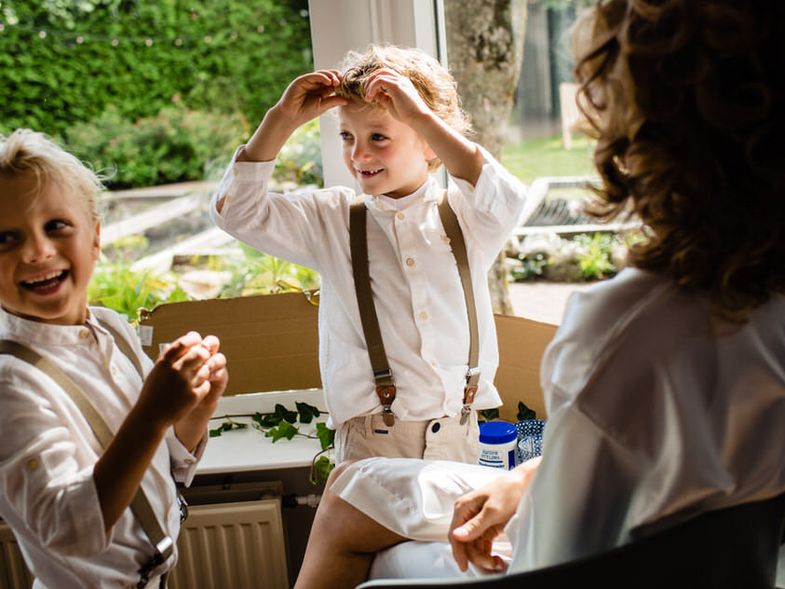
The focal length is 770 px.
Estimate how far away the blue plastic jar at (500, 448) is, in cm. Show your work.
Edges: (497, 420), (497, 468)
True size ≈ 10.1 cm
Size in the image = 468 − 420 = 48 px
Depth = focal length × true size / size in the image = 770 × 10.1 / 48 = 162.0 cm
